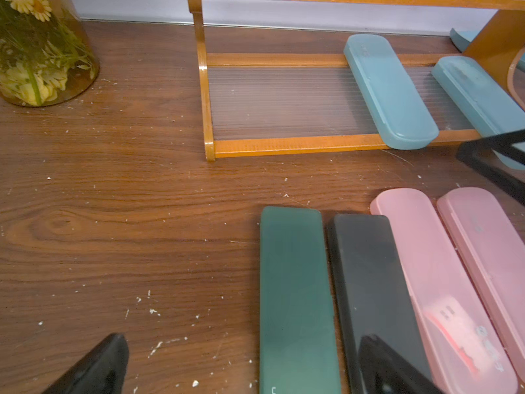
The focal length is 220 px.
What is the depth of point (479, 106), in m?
0.337
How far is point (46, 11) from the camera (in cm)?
25.7
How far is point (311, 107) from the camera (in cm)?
34.6
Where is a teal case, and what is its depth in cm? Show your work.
Pixel: (298, 342)
Edges: (260, 300), (332, 300)
Size in pixels = 332 - 260 = 72 px
Actual size ~ 7.1 cm
Depth = focal length * actual size / size in pixels = 220 * 7.1 / 72 = 21.7 cm
